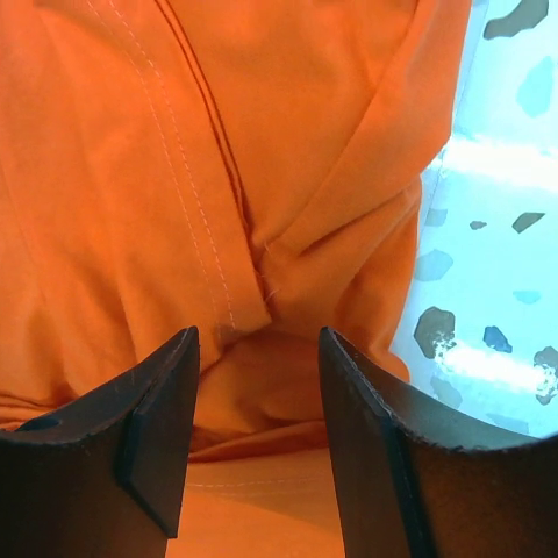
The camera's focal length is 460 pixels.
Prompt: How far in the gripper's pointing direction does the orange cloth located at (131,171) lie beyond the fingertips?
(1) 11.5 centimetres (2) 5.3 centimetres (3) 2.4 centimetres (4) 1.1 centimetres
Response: 2

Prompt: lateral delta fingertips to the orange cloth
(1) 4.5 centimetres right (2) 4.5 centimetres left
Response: 2

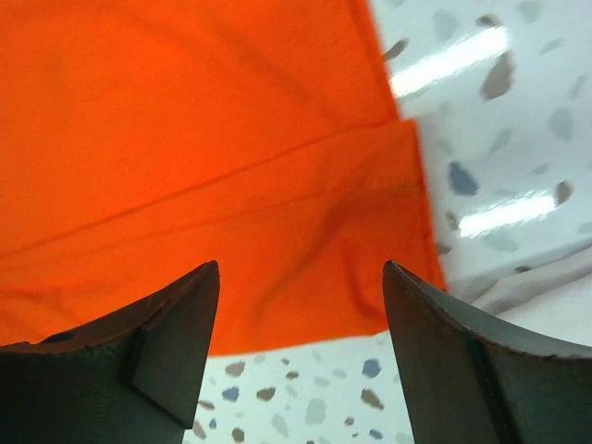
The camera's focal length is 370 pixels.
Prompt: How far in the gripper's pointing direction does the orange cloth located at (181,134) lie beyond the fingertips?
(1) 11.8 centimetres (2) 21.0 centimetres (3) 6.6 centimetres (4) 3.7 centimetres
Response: 1

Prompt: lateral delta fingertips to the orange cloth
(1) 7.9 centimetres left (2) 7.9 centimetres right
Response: 1

